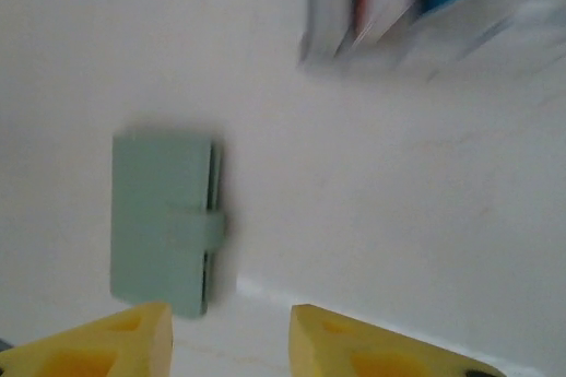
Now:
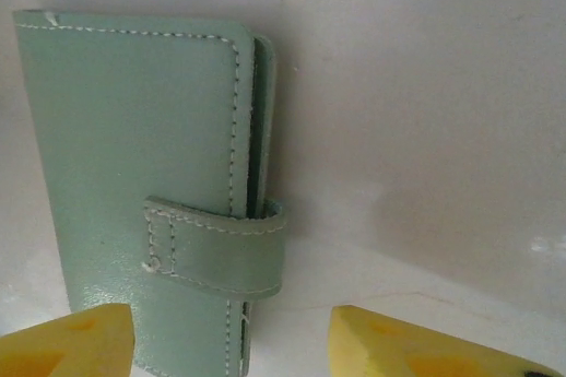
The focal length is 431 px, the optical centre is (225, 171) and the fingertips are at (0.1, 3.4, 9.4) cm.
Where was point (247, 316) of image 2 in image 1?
[206, 262]
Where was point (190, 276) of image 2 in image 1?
[183, 242]
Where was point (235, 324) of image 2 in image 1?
[197, 268]
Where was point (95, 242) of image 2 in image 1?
[137, 235]
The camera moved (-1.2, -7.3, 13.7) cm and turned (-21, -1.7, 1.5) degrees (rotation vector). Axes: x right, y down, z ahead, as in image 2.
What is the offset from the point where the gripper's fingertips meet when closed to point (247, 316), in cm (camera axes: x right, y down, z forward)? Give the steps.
In image 1: (206, 262)
Lens distortion: small
Corrected for the turn = (206, 262) rotated by (21, 1.7, -1.5) degrees = (219, 102)
Parallax in y = 102 - 316 = -214 px
Pixels from centre = 102 - 171 = -69 px
Depth = (focal length * move down - pixels from centre * move ahead) / parallax = (431 * (-7.3) - (-69) * 13.7) / (-214) = (-3146.3 - (-945.3)) / (-214) = -2201 / (-214) = 10.3 cm
Right of the camera = (x - centre x) * depth / focal length = (247 - 225) * 10.3 / 431 = 0.5 cm
Down from the camera = (y - centre y) * depth / focal length = (316 - 171) * 10.3 / 431 = 3.5 cm
Offset = (right, down, depth) - fingertips = (0.5, 3.5, 10.3) - (0.1, 3.4, 9.4) = (0.4, 0.1, 0.9) cm
Would closing now pinch that exact spot? maybe
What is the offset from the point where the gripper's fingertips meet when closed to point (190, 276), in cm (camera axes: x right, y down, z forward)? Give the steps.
In image 1: (183, 242)
Lens distortion: small
Corrected for the turn = (183, 242) rotated by (21, 1.7, -1.5) degrees = (196, 83)
Parallax in y = 83 - 276 = -193 px
Pixels from centre = 83 - 171 = -88 px
Depth = (focal length * move down - pixels from centre * move ahead) / parallax = (431 * (-7.3) - (-88) * 13.7) / (-193) = (-3146.3 - (-1205.6)) / (-193) = -1940.7 / (-193) = 10.1 cm
Right of the camera = (x - centre x) * depth / focal length = (190 - 225) * 10.1 / 431 = -0.8 cm
Down from the camera = (y - centre y) * depth / focal length = (276 - 171) * 10.1 / 431 = 2.5 cm
Offset = (right, down, depth) - fingertips = (-0.8, 2.5, 10.1) - (0.1, 3.4, 9.4) = (-0.9, -0.9, 0.7) cm
Would closing now pinch that exact spot? maybe
